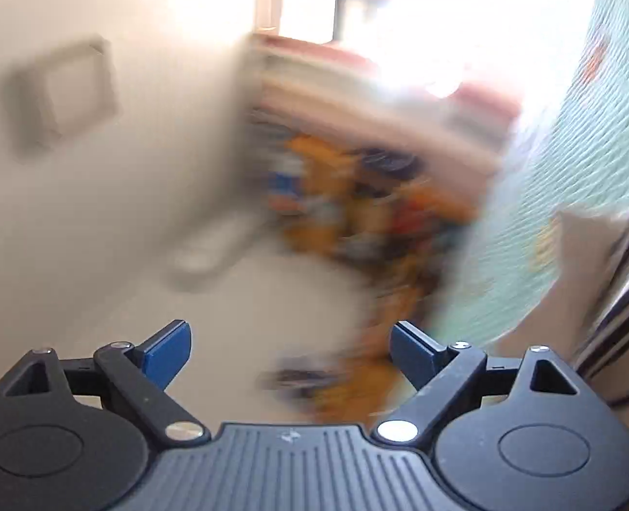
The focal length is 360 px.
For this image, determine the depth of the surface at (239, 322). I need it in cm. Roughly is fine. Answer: approximately 261 centimetres
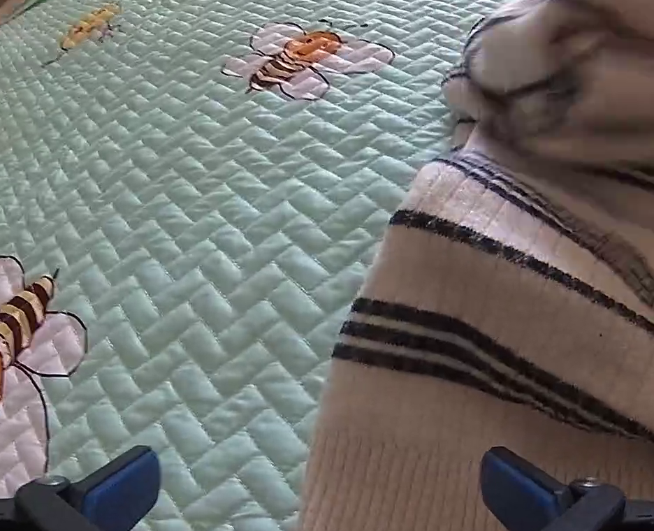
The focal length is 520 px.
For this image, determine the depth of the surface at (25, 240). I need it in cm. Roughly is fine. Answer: approximately 34 centimetres
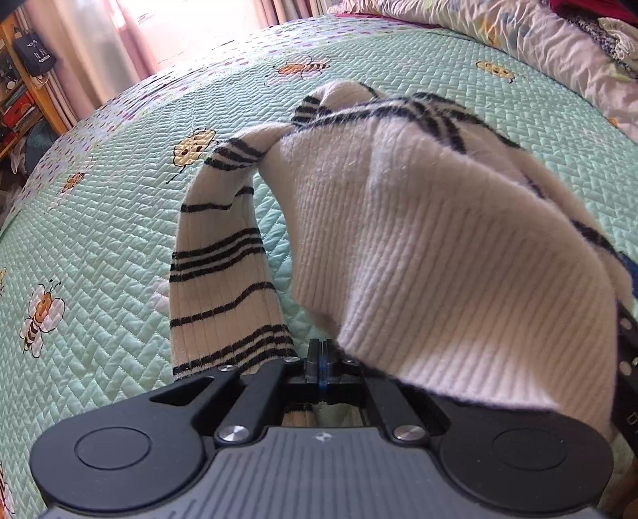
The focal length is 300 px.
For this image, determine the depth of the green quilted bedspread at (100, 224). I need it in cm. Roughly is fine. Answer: approximately 34 centimetres
